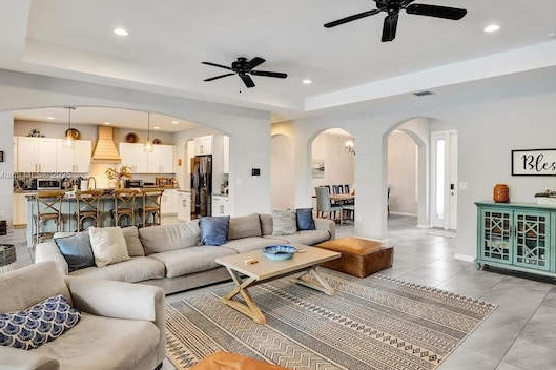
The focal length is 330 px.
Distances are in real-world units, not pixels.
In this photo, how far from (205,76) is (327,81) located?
1.96m

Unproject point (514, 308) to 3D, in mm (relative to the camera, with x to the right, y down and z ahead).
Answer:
(2463, 1284, 3563)

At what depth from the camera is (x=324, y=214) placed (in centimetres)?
969

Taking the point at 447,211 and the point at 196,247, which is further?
the point at 447,211

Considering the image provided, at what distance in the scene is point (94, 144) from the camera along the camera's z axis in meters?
9.58

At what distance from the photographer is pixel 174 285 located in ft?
12.3

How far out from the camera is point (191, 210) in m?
9.15

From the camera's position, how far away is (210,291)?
12.9ft

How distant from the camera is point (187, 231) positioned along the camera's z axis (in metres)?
4.39

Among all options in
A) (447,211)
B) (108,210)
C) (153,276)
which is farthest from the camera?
(447,211)

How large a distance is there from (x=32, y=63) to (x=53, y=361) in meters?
3.72

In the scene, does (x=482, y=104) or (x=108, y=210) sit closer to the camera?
(x=482, y=104)

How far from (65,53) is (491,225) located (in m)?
6.09

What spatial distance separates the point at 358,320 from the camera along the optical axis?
3.25 metres

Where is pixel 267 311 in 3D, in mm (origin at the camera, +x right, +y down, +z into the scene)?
(-107, 1272, 3406)

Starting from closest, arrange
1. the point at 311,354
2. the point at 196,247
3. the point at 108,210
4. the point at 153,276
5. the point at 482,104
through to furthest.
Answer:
the point at 311,354, the point at 153,276, the point at 196,247, the point at 482,104, the point at 108,210

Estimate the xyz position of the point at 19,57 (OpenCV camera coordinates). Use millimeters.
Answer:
(-2867, -1417, 3628)

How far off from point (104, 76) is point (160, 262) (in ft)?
8.44

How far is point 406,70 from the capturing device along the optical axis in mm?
4954

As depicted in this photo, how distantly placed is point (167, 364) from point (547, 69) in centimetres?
512

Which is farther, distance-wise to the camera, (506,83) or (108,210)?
(108,210)

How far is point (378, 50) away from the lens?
410 centimetres

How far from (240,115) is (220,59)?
223 cm
